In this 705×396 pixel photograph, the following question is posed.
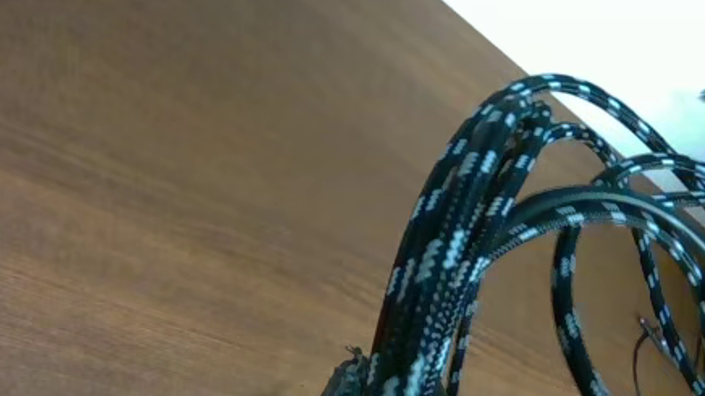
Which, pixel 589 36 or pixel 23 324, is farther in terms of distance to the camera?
pixel 589 36

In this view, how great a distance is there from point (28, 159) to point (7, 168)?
1.3cm

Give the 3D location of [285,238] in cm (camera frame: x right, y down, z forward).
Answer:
(-5.5, 3.4, 44.2)

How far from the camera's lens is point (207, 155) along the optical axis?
0.423 metres

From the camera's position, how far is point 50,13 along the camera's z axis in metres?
0.386

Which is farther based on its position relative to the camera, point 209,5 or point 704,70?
point 704,70

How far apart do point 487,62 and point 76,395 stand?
0.578 m

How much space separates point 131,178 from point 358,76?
0.251 metres

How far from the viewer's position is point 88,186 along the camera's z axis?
0.368 m

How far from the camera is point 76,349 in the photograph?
1.106 feet

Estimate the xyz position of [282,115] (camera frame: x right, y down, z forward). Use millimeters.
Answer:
(-61, -73, 475)

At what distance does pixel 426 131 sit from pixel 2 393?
428 mm

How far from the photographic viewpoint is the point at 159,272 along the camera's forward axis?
1.240ft

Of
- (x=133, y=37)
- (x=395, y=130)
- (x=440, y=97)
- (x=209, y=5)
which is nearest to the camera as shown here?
(x=133, y=37)

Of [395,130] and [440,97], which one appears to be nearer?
[395,130]

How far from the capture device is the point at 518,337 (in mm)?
575

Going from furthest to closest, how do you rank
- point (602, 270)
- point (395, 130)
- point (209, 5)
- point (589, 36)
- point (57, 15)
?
1. point (602, 270)
2. point (589, 36)
3. point (395, 130)
4. point (209, 5)
5. point (57, 15)

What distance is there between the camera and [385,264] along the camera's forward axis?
49.6cm

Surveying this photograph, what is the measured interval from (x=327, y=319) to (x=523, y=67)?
0.488 meters

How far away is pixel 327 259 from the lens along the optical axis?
1.508 ft

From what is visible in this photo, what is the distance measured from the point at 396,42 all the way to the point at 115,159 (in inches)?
13.15

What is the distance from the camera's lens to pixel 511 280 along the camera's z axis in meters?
0.594

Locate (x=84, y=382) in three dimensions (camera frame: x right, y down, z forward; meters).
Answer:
(-0.164, 0.114, 0.335)
